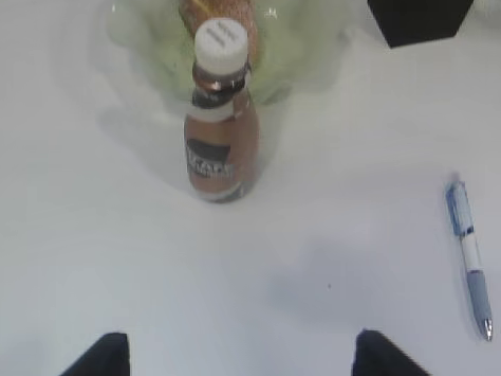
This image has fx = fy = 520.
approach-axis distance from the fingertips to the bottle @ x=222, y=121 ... 25.4 cm
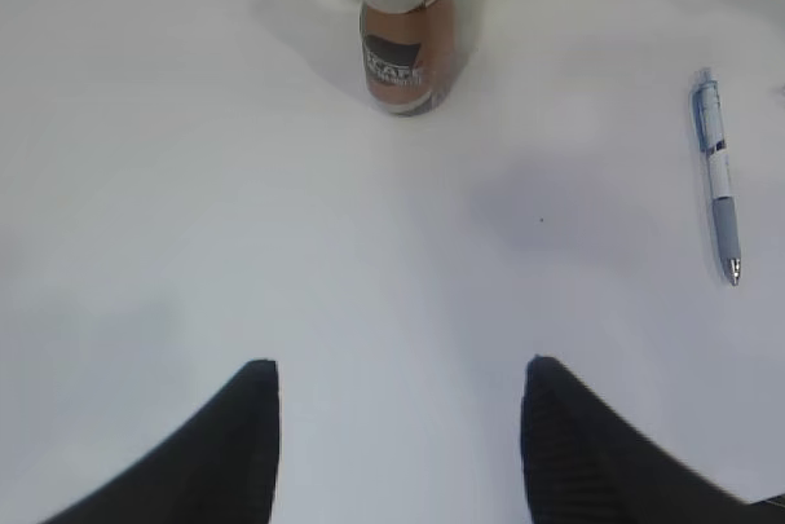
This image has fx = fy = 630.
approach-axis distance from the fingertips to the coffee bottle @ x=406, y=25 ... 26.3 cm
